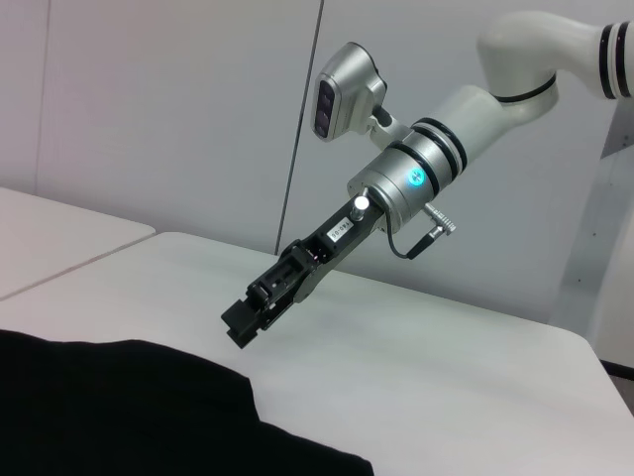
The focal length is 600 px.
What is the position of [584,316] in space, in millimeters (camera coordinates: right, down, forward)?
(910, 250, 2021)

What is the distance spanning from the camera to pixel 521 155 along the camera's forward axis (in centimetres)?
80.2

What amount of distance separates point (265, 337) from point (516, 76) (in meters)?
0.32

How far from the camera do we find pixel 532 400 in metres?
0.57

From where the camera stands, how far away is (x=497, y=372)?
0.61 m

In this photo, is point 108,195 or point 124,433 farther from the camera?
point 108,195

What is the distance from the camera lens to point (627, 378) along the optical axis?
2.07 meters

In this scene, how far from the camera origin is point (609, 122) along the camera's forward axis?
0.78 m

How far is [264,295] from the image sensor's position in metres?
0.43

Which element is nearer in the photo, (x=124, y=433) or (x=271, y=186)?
(x=124, y=433)

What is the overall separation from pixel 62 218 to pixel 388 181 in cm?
52.6

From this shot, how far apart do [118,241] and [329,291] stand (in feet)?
0.92

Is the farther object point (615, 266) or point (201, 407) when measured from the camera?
point (615, 266)

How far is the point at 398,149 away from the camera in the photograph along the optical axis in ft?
1.66

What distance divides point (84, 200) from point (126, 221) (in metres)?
0.09

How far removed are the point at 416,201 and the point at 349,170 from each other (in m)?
0.35

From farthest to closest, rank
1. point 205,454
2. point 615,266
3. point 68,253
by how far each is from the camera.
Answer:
point 615,266 → point 68,253 → point 205,454

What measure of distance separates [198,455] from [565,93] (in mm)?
650

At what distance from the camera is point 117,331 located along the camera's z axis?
21.19 inches

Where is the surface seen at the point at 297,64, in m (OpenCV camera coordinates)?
(-0.017, -0.240, 0.823)

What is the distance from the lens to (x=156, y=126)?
874mm

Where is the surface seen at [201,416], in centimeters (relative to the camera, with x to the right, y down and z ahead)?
(-7.5, 12.0, 41.6)

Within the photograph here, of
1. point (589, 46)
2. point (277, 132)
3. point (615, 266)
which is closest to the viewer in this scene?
point (589, 46)
